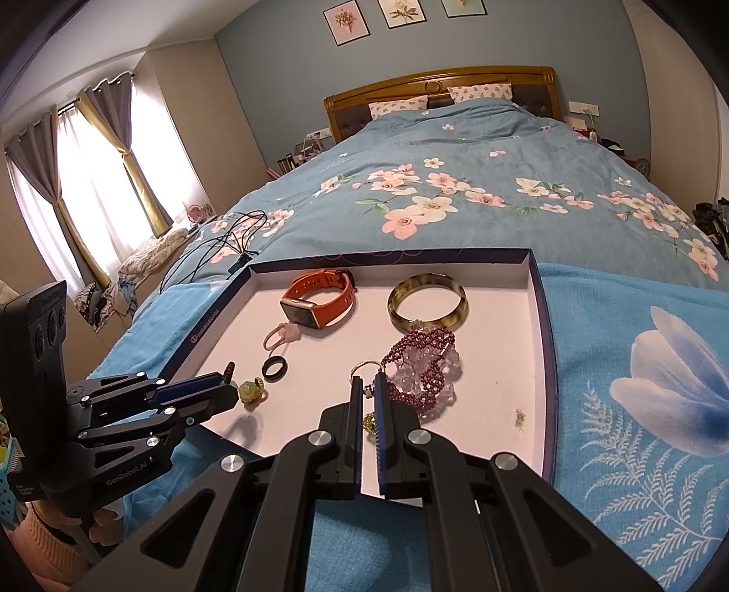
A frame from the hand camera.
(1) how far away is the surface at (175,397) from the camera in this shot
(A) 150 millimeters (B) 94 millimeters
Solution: (A)
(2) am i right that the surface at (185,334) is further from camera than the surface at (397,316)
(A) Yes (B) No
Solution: (A)
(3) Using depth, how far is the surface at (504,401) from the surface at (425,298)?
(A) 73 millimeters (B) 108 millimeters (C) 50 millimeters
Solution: (B)
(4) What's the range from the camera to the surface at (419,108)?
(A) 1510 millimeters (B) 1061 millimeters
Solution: (A)
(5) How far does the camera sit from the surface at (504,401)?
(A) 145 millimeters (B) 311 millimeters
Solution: (A)
